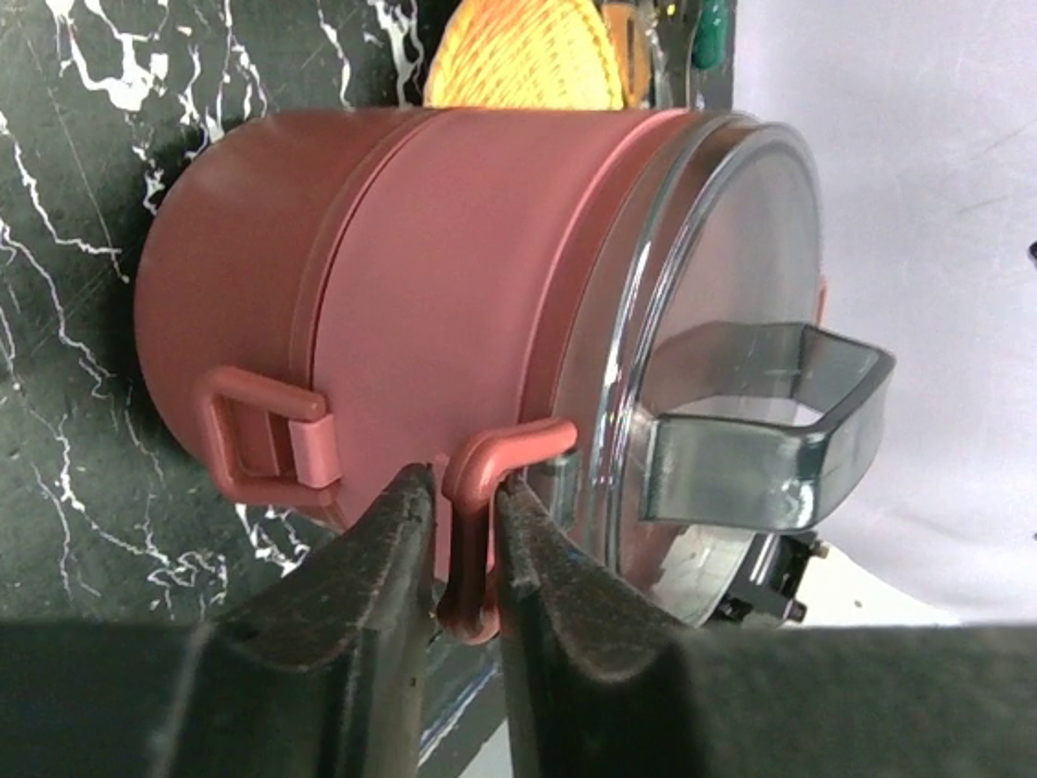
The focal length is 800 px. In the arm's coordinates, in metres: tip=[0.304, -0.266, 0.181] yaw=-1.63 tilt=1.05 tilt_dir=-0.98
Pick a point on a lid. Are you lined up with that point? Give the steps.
Lid: pixel (712, 462)
Spot straight below the gripper: (25, 343)
Gap right in the image ≈ 0.054 m
Gap up in the image ≈ -0.008 m
Image right, in the arm's axes = (cos(yaw), sin(yaw)) = (cos(-1.63), sin(-1.63)) = (-0.059, -0.998)
Image up, in the arm's axes = (-sin(yaw), cos(yaw)) = (0.998, -0.059)
Move = gap right × image right + gap up × image up = 0.054 × (-0.059, -0.998) + (-0.008) × (0.998, -0.059) = (-0.011, -0.053) m
Target = tip + move = (0.304, -0.266) + (-0.011, -0.053) = (0.293, -0.319) m
Length of the move = √((-0.011)² + (-0.053)²) = 0.054 m
Lined up (within 0.02 m)? 0.054 ≥ 0.02, so no
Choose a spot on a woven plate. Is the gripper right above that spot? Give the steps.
Woven plate: pixel (528, 56)
Spot straight below the gripper: (25, 343)
Gap right in the image ≈ 0.252 m
Gap up in the image ≈ 0.096 m
Image right, in the arm's axes = (cos(yaw), sin(yaw)) = (cos(-1.63), sin(-1.63)) = (-0.059, -0.998)
Image up, in the arm's axes = (-sin(yaw), cos(yaw)) = (0.998, -0.059)
Move = gap right × image right + gap up × image up = 0.252 × (-0.059, -0.998) + 0.096 × (0.998, -0.059) = (0.081, -0.257) m
Target = tip + move = (0.304, -0.266) + (0.081, -0.257) = (0.385, -0.523) m
Length of the move = √(0.081² + (-0.257)²) = 0.269 m
Lined up (within 0.02 m)? 0.269 ≥ 0.02, so no
